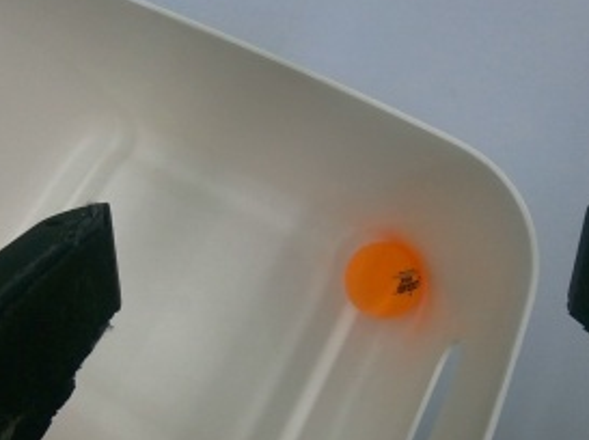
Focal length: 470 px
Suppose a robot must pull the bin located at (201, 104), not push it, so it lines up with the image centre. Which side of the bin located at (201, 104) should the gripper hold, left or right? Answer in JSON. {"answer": "right"}
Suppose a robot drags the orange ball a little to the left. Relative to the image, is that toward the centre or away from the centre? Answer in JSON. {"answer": "toward the centre"}
